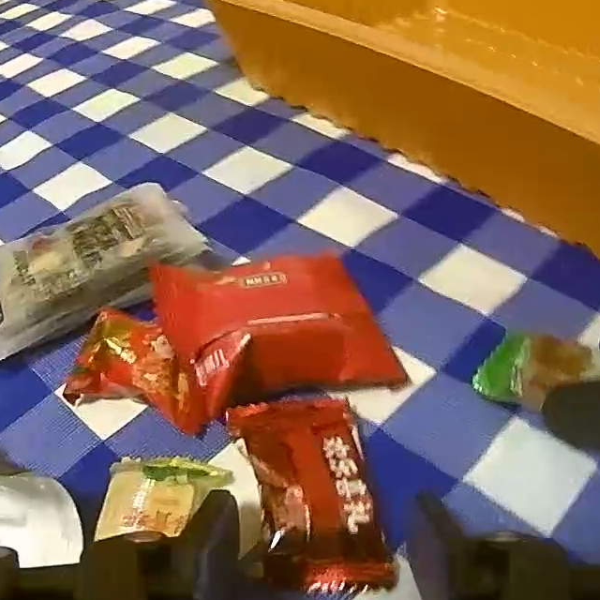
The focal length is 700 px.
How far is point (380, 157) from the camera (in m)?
0.289
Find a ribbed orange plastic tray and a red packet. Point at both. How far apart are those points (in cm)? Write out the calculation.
Ribbed orange plastic tray: at (579, 83), depth ≈ 34.1 cm
Red packet: at (324, 540), depth ≈ 15.9 cm
Offset across the image ≈ 22.8 cm
Depth offset = 34.1 - 15.9 = 18.2 cm
Distance = sqrt(offset across the image^2 + depth offset^2) = sqrt(22.8^2 + 18.2^2) = 29.2 cm
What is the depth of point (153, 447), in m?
0.192
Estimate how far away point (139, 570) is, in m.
0.089
